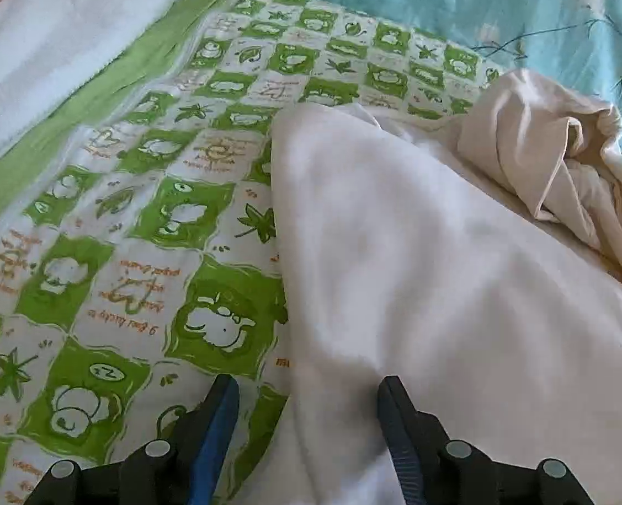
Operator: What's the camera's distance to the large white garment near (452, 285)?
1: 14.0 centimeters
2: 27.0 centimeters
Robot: 1
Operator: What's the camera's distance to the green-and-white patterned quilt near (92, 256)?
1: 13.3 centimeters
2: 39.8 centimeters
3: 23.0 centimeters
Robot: 1
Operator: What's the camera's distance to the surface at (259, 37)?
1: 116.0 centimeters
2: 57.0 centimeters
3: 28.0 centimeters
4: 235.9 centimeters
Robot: 3
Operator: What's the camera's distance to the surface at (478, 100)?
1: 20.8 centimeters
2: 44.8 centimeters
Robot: 1
